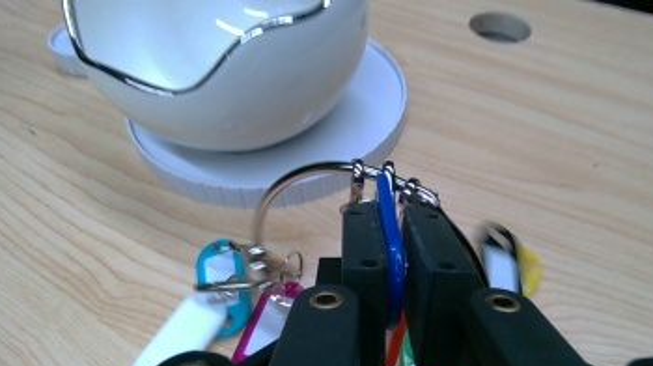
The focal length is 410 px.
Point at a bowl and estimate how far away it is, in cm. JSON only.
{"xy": [224, 71], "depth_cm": 14.8}
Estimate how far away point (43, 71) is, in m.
0.28
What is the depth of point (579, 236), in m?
0.20
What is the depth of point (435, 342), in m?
0.08
